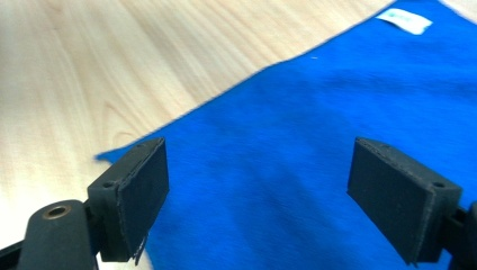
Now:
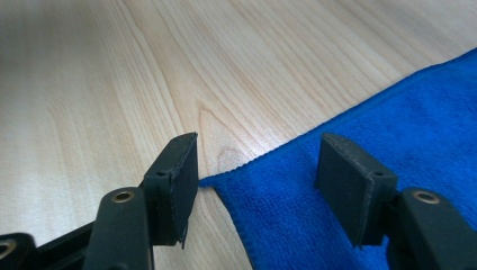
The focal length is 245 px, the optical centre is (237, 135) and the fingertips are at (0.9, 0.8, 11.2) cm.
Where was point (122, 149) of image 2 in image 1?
[43, 140]
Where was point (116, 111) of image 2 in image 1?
[41, 113]
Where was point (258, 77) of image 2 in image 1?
[152, 80]
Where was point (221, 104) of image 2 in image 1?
[122, 102]
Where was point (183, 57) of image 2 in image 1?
[98, 70]
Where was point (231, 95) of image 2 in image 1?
[130, 94]
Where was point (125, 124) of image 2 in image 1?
[47, 122]
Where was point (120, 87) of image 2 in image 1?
[47, 95]
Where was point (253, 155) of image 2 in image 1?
[141, 136]
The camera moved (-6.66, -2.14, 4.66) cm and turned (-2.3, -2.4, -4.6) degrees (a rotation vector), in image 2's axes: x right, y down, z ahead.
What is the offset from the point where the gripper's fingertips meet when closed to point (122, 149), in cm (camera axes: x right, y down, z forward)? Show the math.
In image 1: (43, 140)
Lens distortion: small
Corrected for the turn = (43, 140) rotated by (2.3, 2.4, 4.6) degrees = (60, 115)
Disparity in x = 60 − 122 = -62 px
Pixels from centre = 60 − 237 = -177 px
Depth = (focal length × move right − pixels from centre × move ahead) / disparity = (245 × (-6.66) − (-177) × 4.66) / (-62) = (-1631.7 − (-824.82)) / (-62) = -806.88 / (-62) = 13.0 cm
Right of the camera = (x − centre x) × depth / focal length = (122 − 237) × 13.0 / 245 = -6.1 cm
Down from the camera = (y − centre y) × depth / focal length = (149 − 135) × 13.0 / 245 = 0.7 cm
From the fingertips = (right, down, depth) − fingertips = (-6.1, 0.7, 13.0) − (0.9, 0.8, 11.2) = (-7.0, -0.1, 1.8) cm
Between the fingers? no
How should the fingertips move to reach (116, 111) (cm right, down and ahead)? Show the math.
In image 1: (41, 113)
Lens distortion: small
Corrected for the turn = (41, 113) rotated by (2.3, 2.4, 4.6) degrees = (59, 89)
Disparity in x = 59 − 116 = -57 px
Pixels from centre = 59 − 237 = -178 px
Depth = (focal length × move right − pixels from centre × move ahead) / disparity = (245 × (-6.66) − (-178) × 4.66) / (-57) = (-1631.7 − (-829.48)) / (-57) = -802.22 / (-57) = 14.1 cm
Right of the camera = (x − centre x) × depth / focal length = (116 − 237) × 14.1 / 245 = -7.0 cm
Down from the camera = (y − centre y) × depth / focal length = (111 − 135) × 14.1 / 245 = -1.4 cm
From the fingertips = (right, down, depth) − fingertips = (-7.0, -1.4, 14.1) − (0.9, 0.8, 11.2) = (-7.9, -2.2, 2.9) cm
Between the fingers? no
